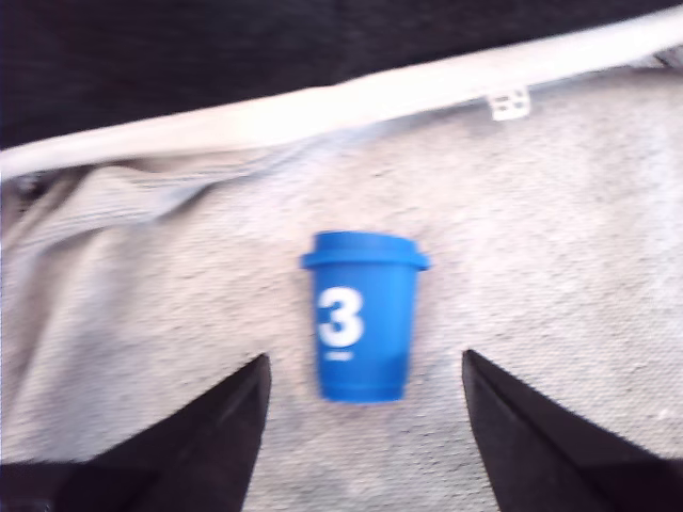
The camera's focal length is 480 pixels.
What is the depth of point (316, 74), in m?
0.138
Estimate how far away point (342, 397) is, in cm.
13.1
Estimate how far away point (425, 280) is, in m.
0.155
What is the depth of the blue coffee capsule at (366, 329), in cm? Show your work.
Actual span ~ 4.6 cm
Edge pixels: (366, 233), (366, 402)
Span in pixels = 402 - 233 = 169 px
Distance from the camera = focal length * actual span / span in pixels = 480 * 4.6 / 169 = 13.1 cm
